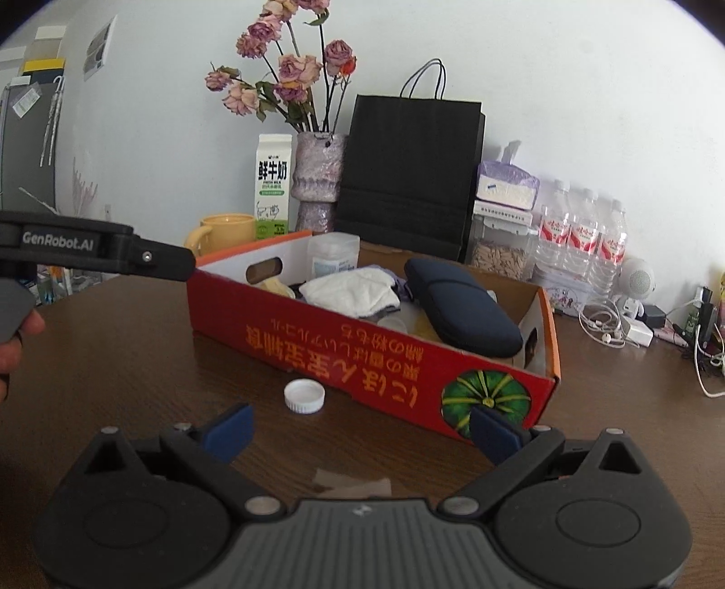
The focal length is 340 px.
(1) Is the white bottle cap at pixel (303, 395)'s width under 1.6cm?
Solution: No.
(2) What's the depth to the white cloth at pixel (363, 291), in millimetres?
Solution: Its depth is about 282mm.
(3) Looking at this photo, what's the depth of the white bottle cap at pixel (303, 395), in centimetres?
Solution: The white bottle cap at pixel (303, 395) sits about 24.3cm away.
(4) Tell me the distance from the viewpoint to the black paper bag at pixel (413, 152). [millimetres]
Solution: Roughly 548mm from the viewpoint.
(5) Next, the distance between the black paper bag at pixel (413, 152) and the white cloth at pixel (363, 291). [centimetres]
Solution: It comes to 40.2cm.
